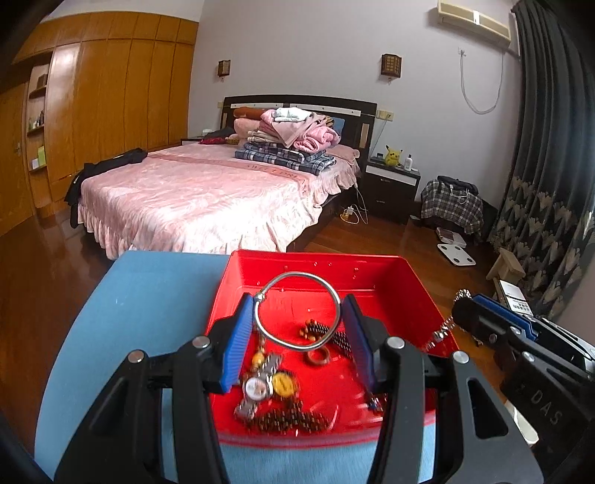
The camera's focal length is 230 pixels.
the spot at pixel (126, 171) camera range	108.3 cm
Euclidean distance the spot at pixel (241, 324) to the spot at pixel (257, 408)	14.6 cm
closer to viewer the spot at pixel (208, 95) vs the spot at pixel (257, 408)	The spot at pixel (257, 408)
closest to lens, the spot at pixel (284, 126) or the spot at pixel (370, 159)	The spot at pixel (284, 126)
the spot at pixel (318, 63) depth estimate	188.0 cm
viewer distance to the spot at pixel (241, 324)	9.5 cm
